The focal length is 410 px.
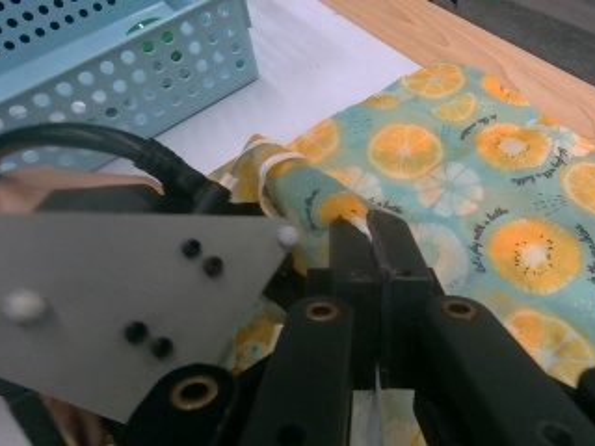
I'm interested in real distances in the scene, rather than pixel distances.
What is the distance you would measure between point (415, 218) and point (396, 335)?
17.7cm

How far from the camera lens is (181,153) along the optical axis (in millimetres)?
317

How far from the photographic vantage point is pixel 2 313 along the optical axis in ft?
0.268

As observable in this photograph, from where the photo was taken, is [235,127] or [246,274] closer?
[246,274]

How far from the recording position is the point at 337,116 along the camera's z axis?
0.299 m

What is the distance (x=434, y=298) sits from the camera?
76 mm

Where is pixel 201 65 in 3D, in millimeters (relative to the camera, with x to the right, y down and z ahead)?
(-72, -119, 311)

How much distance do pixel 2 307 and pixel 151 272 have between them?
0.094 ft

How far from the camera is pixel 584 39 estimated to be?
121.0 centimetres

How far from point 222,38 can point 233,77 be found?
1.38 inches

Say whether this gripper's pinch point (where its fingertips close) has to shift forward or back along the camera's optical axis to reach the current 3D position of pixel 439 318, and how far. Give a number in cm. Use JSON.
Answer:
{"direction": "back", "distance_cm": 4.4}

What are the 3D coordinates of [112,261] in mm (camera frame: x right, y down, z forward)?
(-42, 9, 95)

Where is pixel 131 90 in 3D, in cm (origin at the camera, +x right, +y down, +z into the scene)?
(-11.5, -9.3, 29.0)

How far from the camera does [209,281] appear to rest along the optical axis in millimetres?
110

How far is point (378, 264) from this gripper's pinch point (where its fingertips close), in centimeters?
2.5

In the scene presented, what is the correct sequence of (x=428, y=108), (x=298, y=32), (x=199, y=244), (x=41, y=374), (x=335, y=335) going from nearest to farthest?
(x=335, y=335) → (x=41, y=374) → (x=199, y=244) → (x=428, y=108) → (x=298, y=32)

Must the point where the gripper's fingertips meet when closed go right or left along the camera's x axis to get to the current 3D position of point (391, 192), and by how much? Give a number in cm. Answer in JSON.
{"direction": "right", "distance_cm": 4.4}

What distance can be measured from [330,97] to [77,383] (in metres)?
0.280

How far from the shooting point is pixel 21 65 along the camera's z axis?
41.8 centimetres

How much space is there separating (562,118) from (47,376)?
1.155 feet

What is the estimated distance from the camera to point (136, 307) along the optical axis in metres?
0.099

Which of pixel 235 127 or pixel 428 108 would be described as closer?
pixel 428 108

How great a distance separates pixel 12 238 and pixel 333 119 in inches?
9.58

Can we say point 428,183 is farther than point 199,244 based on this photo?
Yes

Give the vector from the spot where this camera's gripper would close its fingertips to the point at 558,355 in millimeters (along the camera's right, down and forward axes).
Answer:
(112, 60, 78)

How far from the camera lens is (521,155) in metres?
0.251

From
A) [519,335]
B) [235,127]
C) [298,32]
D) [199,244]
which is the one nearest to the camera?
[199,244]
